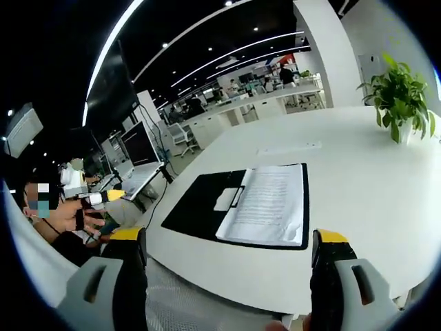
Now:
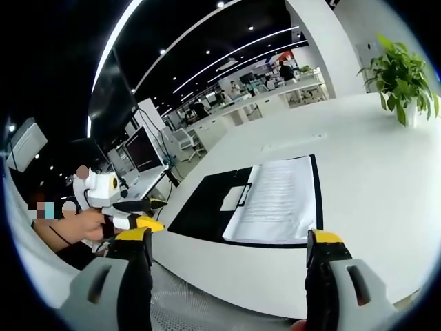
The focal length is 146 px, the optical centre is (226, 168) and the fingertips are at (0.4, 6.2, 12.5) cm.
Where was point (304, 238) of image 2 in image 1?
[292, 241]
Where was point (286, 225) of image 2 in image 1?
[276, 228]
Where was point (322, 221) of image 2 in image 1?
[308, 227]
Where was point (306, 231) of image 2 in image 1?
[293, 235]
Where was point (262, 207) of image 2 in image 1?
[253, 210]
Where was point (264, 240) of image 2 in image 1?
[254, 240]
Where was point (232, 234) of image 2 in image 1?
[224, 233]
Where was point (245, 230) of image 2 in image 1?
[237, 231]
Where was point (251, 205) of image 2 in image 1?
[243, 207]
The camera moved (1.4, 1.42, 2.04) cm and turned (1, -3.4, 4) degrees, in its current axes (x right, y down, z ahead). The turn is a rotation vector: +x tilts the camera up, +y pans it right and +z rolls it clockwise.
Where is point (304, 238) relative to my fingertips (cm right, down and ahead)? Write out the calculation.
In image 1: (292, 241)
Lens distortion: too large to triangulate
Depth ≈ 22.5 cm
Right of the camera ≈ 14.9 cm
Down from the camera ≈ 13.3 cm
From the fingertips = (right, down, depth) - fingertips = (14.9, 13.3, 22.5) - (0.4, 6.2, 12.5) = (14.5, 7.1, 10.0) cm
Between the fingers? no
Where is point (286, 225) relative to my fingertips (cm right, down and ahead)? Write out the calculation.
In image 1: (276, 228)
Lens distortion: too large to triangulate
Depth ≈ 27.0 cm
Right of the camera ≈ 12.7 cm
Down from the camera ≈ 12.0 cm
From the fingertips = (right, down, depth) - fingertips = (12.7, 12.0, 27.0) - (0.4, 6.2, 12.5) = (12.3, 5.8, 14.5) cm
Between the fingers? no
